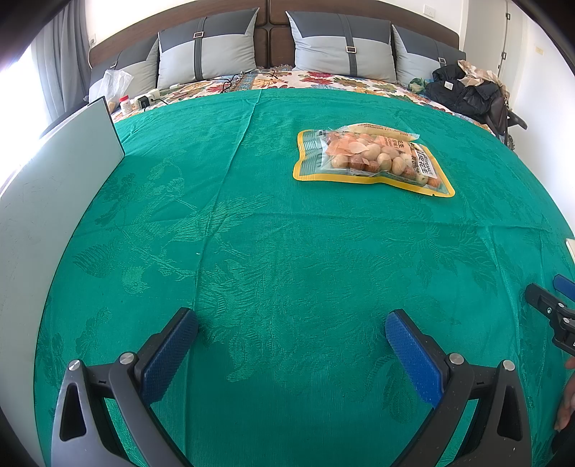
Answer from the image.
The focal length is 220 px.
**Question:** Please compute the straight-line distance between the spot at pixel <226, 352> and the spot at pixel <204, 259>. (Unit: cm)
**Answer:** 6.0cm

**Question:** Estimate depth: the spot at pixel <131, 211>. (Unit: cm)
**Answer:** 16.1cm

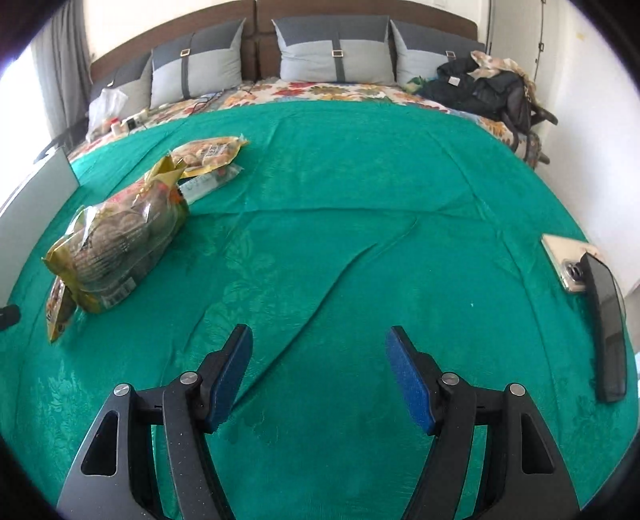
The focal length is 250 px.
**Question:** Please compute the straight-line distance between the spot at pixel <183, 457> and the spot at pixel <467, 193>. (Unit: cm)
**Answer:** 29.1cm

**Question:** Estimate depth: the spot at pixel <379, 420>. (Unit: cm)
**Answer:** 10.4cm

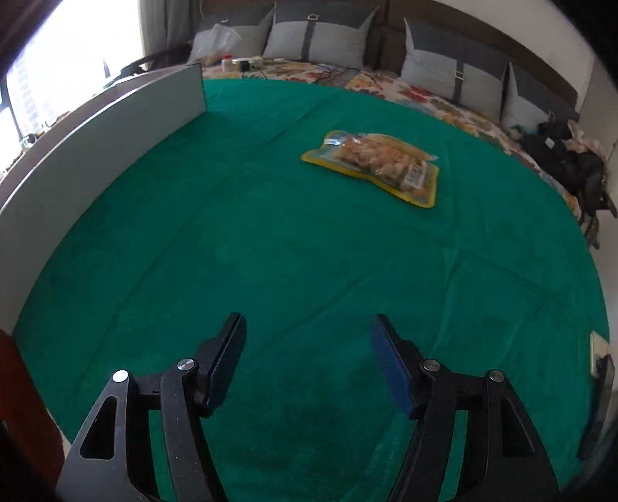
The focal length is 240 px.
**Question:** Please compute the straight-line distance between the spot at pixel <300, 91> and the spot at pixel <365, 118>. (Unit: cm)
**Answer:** 17.0cm

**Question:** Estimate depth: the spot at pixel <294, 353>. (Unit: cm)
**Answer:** 13.4cm

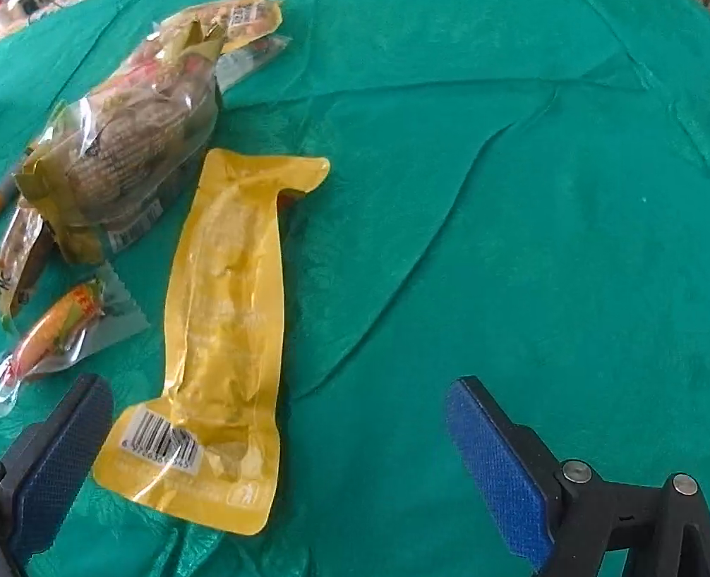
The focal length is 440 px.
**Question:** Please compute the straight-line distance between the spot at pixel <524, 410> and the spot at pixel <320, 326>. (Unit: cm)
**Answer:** 8.4cm

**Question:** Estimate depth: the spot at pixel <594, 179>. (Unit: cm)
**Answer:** 18.8cm

